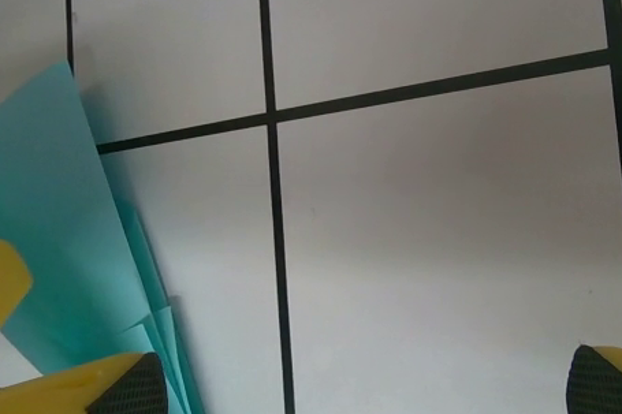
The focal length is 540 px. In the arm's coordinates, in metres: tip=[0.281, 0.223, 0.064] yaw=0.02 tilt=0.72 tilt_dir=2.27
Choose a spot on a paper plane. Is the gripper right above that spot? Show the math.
Paper plane: at (55, 241)
Where the gripper would land: (466, 324)
Offset right in the image: about -0.162 m
Offset up in the image: about 0.021 m
Image right, in the arm's axes = (cos(yaw), sin(yaw)) = (cos(0.02), sin(0.02)) = (1.000, 0.020)
Image up, in the arm's axes = (-sin(yaw), cos(yaw)) = (-0.020, 1.000)
Move = offset right * image right + offset up * image up = -0.162 * (1.000, 0.020) + 0.021 * (-0.020, 1.000) = (-0.162, 0.018) m
Goal = tip + move = (0.281, 0.223) + (-0.162, 0.018) = (0.119, 0.241) m
Distance to move = sqrt((-0.162)^2 + 0.018^2) = 0.163 m
Lined up (within 0.02 m)? 0.163 >= 0.02, so no
